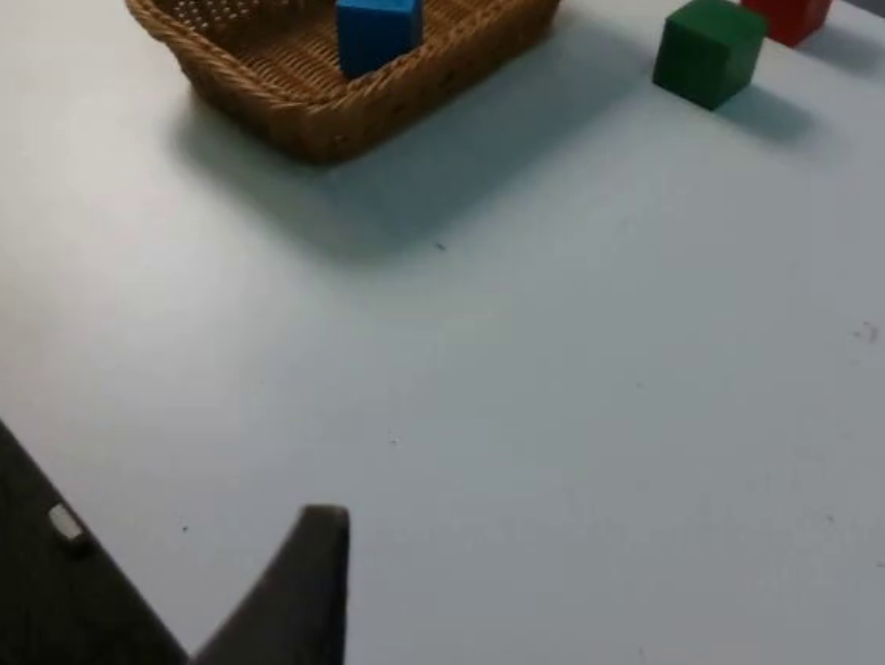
Give your best guess for how wide the green cube seen at (714, 38) is. Answer in metres. Reply in plain English.
The green cube seen at (714, 38) is approximately 0.066m in width.

For this image, determine the depth of the green cube seen at (714, 38). Answer in metres. Reply in plain English.
From the lens, the green cube seen at (714, 38) is about 0.613m away.

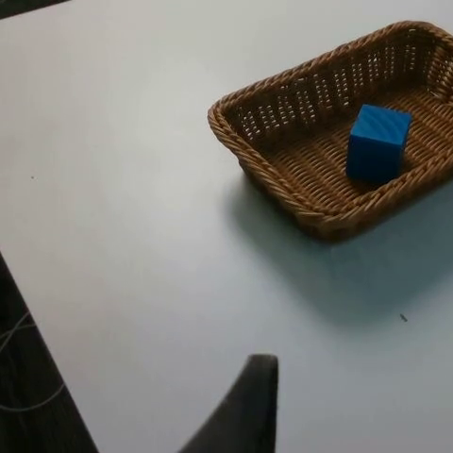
Give your best guess for how wide the blue cube is. Answer in metres. Reply in plain English.
The blue cube is approximately 0.050m in width.

For this image, determine the depth of the brown woven wicker basket. Answer in metres. Reply in plain English.
From the lens, the brown woven wicker basket is about 0.609m away.

